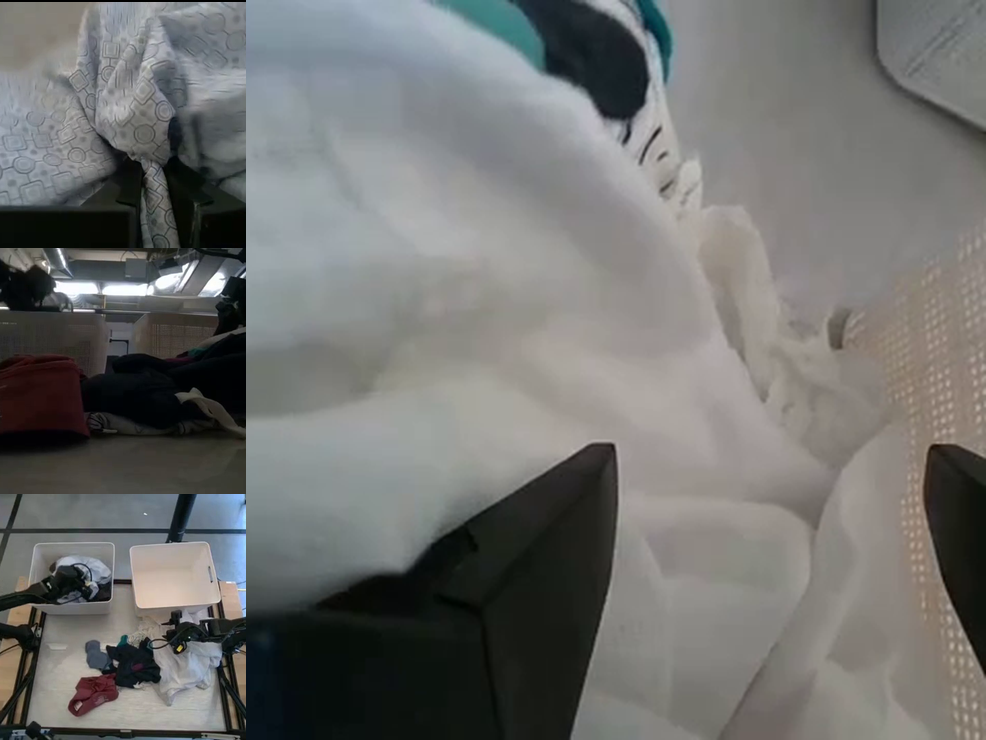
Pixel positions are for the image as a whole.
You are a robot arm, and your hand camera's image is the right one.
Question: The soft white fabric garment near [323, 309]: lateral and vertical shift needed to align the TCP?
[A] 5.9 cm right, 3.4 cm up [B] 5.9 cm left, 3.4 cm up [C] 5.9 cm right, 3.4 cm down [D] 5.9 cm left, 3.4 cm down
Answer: [B]

